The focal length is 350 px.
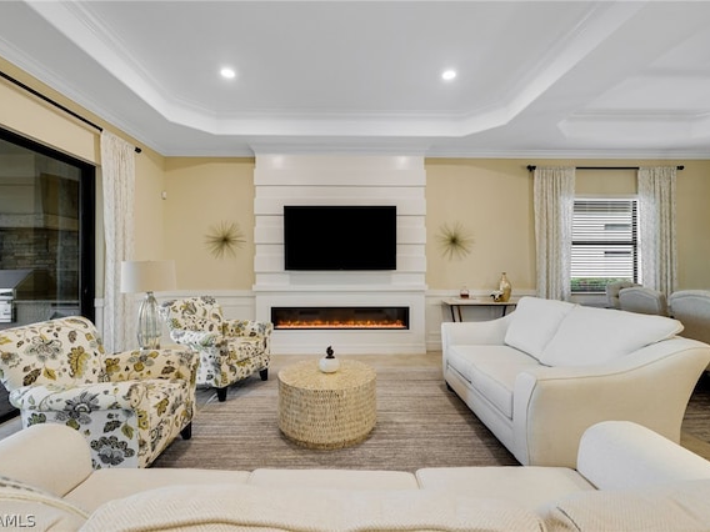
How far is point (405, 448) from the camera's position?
225 centimetres

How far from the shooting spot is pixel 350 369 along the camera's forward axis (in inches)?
102

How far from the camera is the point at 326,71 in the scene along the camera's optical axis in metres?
3.29

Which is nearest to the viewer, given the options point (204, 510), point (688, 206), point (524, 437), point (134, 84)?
point (204, 510)

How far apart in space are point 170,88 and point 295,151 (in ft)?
5.16

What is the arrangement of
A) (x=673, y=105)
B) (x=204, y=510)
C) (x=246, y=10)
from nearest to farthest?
(x=204, y=510), (x=246, y=10), (x=673, y=105)

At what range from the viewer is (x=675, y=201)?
4.99 m

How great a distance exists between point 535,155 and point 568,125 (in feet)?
1.88

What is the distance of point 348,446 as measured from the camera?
224 centimetres

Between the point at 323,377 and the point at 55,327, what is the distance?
1603 millimetres

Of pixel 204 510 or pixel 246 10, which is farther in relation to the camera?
pixel 246 10

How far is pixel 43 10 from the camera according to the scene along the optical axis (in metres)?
2.17

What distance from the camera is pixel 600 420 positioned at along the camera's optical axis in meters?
1.81

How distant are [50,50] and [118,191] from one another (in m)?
1.40

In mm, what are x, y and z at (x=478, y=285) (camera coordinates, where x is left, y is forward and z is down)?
(-1708, 4930, 269)

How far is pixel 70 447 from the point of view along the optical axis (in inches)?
43.9

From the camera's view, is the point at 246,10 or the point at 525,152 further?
the point at 525,152

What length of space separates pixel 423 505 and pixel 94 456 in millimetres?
1906

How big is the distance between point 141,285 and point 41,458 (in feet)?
5.70

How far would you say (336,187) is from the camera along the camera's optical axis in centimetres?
468

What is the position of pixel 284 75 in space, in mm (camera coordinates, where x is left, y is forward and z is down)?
(682, 3346, -1830)

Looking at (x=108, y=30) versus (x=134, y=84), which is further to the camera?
(x=134, y=84)

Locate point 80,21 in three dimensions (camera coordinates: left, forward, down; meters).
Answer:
(1.97, 2.46, -1.75)
